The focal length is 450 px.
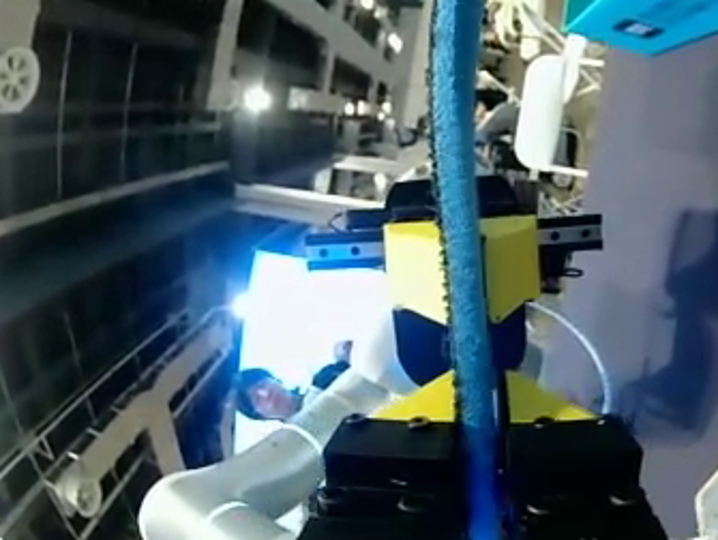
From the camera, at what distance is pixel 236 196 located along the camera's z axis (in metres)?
6.575

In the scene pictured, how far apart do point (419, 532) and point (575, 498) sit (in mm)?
29

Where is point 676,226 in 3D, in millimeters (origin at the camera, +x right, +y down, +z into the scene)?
(358, -43, 422)

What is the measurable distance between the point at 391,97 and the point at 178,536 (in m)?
6.986

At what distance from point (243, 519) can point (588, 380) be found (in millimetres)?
555

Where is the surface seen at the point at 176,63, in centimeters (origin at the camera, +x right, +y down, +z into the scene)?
(-242.0, -238.3, 489.4)

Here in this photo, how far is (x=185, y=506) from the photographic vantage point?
0.409m

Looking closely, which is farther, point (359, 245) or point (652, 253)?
point (652, 253)

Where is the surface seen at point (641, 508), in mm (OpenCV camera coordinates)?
(45, 45, 60)

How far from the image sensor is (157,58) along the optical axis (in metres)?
4.600

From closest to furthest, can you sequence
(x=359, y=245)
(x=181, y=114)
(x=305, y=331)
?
1. (x=359, y=245)
2. (x=305, y=331)
3. (x=181, y=114)

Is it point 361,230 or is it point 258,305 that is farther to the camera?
point 258,305

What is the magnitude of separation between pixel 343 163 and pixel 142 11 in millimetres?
3783

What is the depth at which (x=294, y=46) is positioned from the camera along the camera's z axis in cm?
666.9

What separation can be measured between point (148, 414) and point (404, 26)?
683.8cm

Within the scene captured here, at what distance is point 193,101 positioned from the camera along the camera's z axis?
17.660 feet

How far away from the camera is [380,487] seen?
80mm

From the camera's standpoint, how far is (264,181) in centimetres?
687.3

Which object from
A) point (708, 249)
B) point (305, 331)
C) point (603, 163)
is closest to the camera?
point (708, 249)

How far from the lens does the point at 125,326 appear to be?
199.22 inches

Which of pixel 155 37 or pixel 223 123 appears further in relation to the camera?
pixel 223 123

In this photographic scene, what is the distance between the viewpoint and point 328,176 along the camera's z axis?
22.526 feet

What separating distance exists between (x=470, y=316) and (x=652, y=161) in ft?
1.863
